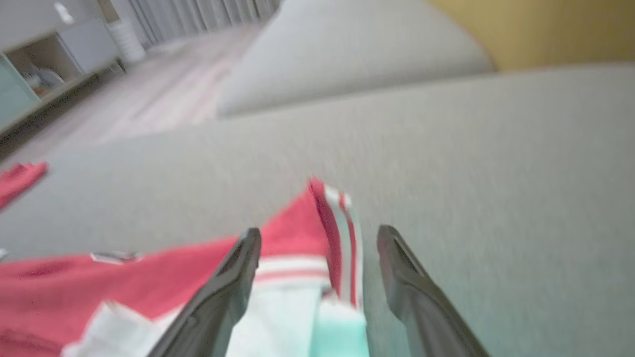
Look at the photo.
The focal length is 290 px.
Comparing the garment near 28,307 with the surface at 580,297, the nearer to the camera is the surface at 580,297.
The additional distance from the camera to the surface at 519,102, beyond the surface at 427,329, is 22.7 cm.
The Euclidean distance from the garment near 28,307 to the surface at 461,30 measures 77.6 cm.
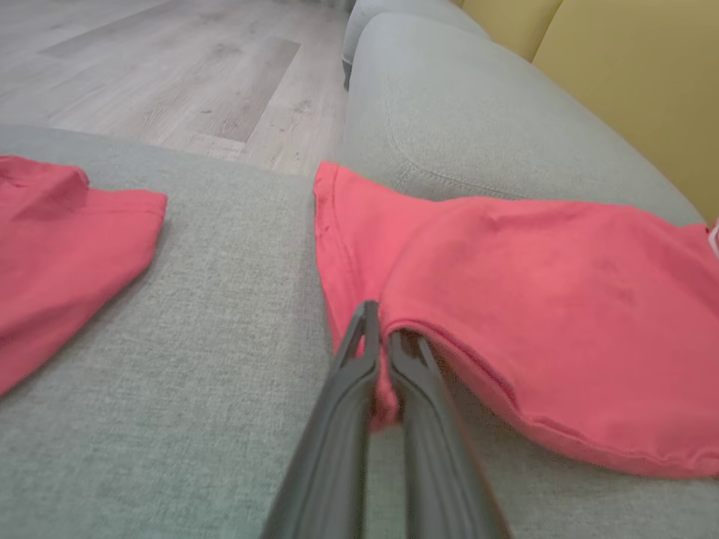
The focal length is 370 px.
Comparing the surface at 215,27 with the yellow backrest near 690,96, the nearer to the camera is the yellow backrest near 690,96.
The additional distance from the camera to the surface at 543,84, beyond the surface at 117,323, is 69.2 cm.
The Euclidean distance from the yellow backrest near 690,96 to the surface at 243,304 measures 91.5 cm.
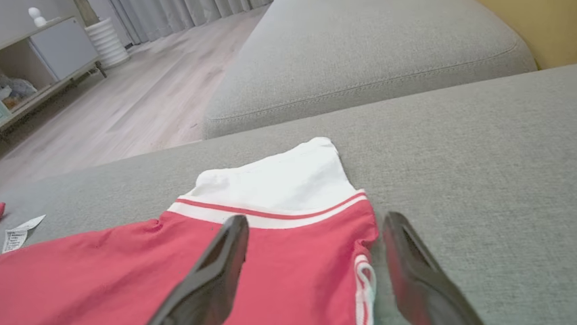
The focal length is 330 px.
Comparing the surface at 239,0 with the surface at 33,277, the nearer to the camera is the surface at 33,277.
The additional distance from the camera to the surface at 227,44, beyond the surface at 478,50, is 210.9 cm.
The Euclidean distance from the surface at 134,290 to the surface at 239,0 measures 374.3 cm.
